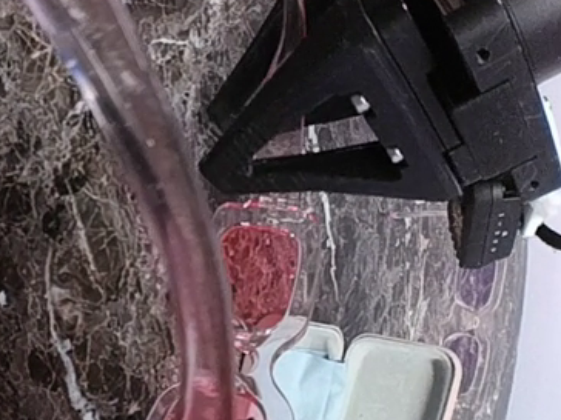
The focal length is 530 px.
[INFO] distance camera to pixel x=245, y=399: 256 millimetres
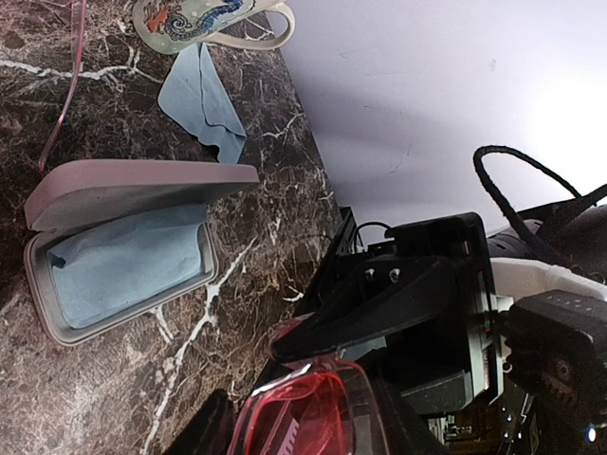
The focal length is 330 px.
[INFO] distance camera to pixel x=513, y=40: 468 millimetres
